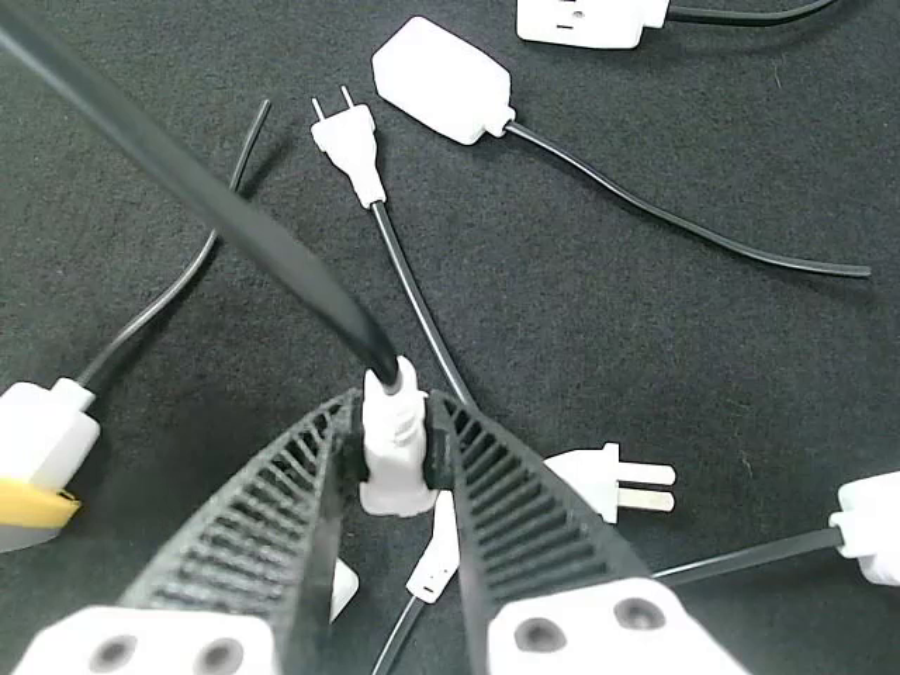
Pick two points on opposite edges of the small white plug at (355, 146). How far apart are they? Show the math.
True size ≈ 2.0 cm
Edge pixels: (329, 158), (375, 138)
Size in pixels = √((375 - 329)² + (158 - 138)²) = 50 px
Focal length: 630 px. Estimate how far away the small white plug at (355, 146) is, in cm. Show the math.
Distance from the camera = focal length × true size / size in pixels = 630 × 2.0 / 50 = 25.2 cm
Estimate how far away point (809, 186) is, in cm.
22.8
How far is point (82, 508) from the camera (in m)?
0.21
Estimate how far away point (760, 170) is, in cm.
23.2
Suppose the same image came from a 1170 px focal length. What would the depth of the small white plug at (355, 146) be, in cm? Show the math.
Distance from the camera = focal length × true size / size in pixels = 1170 × 2.0 / 50 = 46.8 cm
